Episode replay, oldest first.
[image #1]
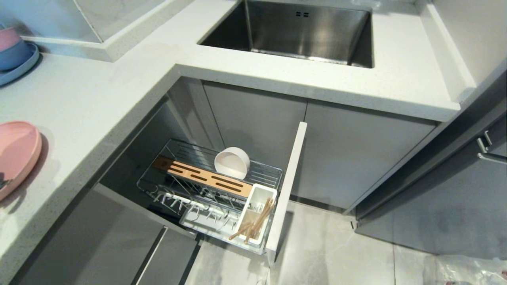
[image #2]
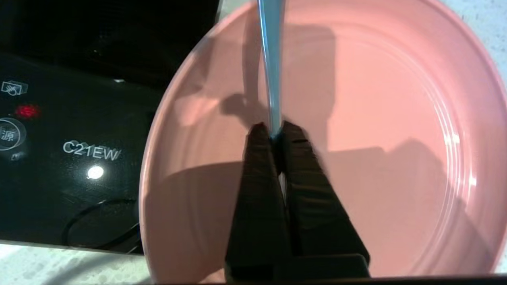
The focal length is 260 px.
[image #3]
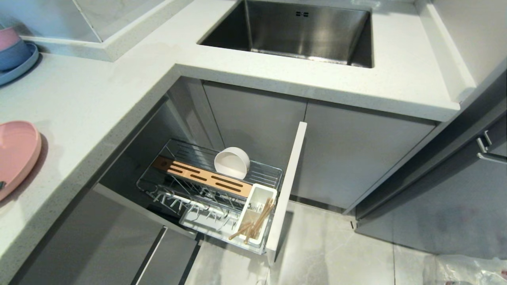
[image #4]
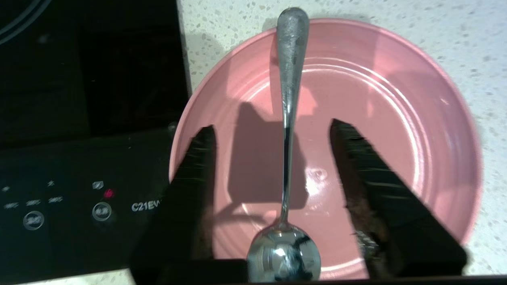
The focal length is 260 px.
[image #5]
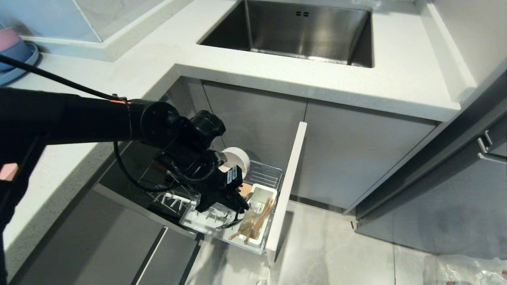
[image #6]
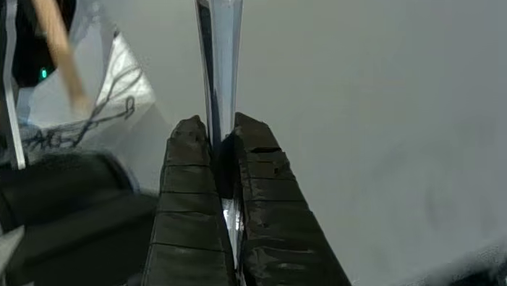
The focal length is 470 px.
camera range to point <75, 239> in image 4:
18 cm
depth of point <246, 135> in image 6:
11 cm
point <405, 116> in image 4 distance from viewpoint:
19 cm
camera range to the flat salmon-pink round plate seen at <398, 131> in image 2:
15 cm
